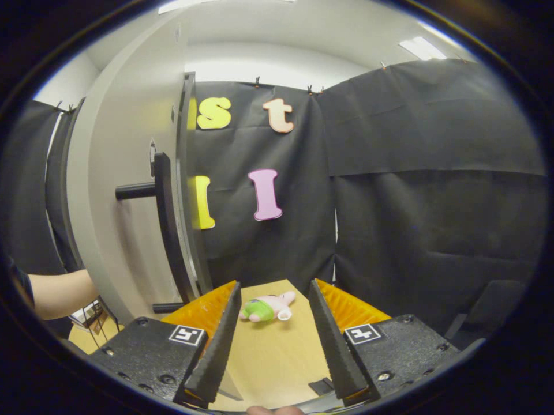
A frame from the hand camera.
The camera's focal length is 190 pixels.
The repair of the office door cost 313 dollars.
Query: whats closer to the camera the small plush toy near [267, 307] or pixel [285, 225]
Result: small plush toy near [267, 307]
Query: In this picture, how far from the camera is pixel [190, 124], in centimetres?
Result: 42.1
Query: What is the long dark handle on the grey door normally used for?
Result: Pulling the door open or closed
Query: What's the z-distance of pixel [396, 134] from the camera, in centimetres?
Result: 70.5
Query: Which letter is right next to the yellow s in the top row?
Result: The letter t is to the right of the yellow s.
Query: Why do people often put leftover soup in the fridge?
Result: People put it in the fridge to keep it from spoiling quickly.
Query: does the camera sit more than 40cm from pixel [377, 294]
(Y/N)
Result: Y
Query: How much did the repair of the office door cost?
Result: The repair of the office door cost 313 dollars.
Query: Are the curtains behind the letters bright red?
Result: No, they are black.
